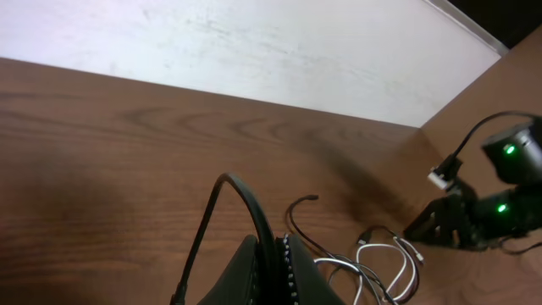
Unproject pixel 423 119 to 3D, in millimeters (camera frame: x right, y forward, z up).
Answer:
(600, 1096, 132)

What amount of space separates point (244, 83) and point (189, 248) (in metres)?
0.393

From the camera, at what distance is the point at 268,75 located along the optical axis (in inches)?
25.29

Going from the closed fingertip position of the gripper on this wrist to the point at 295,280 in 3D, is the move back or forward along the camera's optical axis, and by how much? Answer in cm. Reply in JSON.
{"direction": "back", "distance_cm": 3.1}

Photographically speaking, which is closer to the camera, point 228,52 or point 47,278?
point 47,278

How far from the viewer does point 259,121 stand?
2.080ft

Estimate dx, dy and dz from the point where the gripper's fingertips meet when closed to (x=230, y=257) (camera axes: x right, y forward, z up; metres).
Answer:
(-0.060, 0.299, -0.116)

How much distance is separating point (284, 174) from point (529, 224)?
1.218 ft

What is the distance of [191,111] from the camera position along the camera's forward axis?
0.548 metres

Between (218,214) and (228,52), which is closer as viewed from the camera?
(218,214)

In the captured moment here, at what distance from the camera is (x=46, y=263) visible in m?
0.290

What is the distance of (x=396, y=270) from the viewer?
1.781 ft

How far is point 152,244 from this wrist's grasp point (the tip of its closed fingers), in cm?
31.3

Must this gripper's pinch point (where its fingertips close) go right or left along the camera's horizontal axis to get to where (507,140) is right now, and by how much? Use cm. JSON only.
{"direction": "right", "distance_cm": 28.3}

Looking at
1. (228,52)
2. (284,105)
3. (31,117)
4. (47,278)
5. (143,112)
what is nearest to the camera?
(47,278)

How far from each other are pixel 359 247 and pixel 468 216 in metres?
0.213

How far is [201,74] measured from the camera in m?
0.576

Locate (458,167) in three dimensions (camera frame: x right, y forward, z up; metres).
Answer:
(0.282, 0.416, -0.022)

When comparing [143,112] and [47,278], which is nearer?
[47,278]

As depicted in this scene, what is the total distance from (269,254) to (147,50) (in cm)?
52.0

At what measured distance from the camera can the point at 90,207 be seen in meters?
0.345

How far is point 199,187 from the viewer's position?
0.444 m

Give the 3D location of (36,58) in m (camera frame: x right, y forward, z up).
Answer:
(-0.382, 0.440, 0.153)

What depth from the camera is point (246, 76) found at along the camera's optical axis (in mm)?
621

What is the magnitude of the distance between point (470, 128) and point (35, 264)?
48.00 inches

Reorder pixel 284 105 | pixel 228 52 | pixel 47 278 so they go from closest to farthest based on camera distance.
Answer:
pixel 47 278, pixel 228 52, pixel 284 105

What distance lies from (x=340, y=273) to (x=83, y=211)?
0.400 m
